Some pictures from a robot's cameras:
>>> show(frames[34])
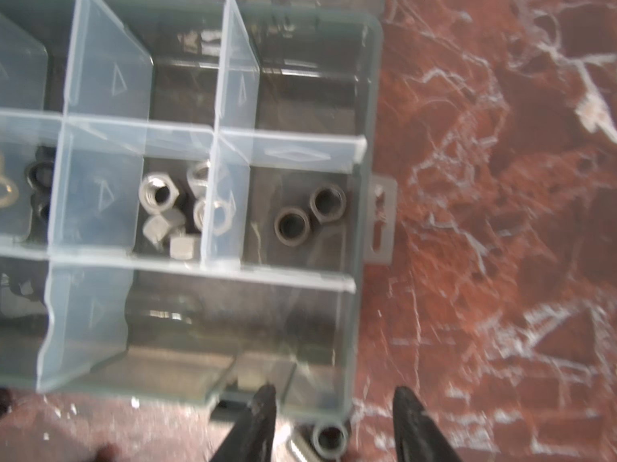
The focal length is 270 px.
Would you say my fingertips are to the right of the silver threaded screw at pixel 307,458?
yes
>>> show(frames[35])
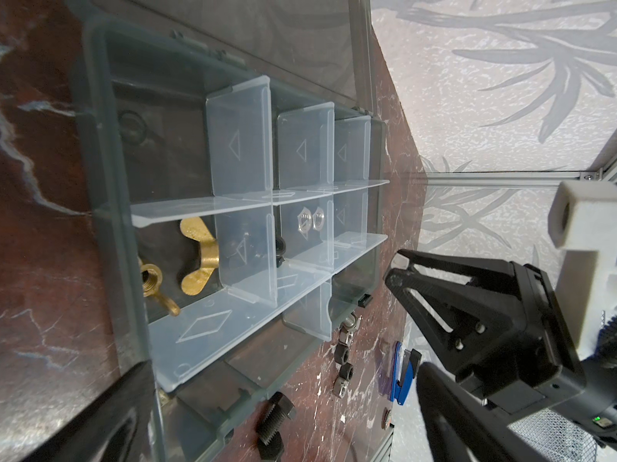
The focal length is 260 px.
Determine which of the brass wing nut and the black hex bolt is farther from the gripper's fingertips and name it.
the black hex bolt
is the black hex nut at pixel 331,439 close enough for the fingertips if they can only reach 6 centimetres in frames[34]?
no
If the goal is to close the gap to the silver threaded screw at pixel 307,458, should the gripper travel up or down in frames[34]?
down
